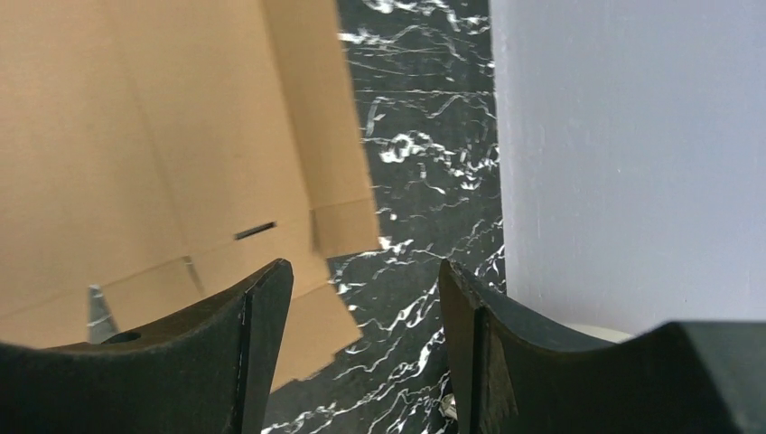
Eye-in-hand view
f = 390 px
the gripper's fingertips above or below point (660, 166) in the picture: Below.
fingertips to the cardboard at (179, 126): 16.1 cm.
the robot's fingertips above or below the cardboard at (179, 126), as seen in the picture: Below.
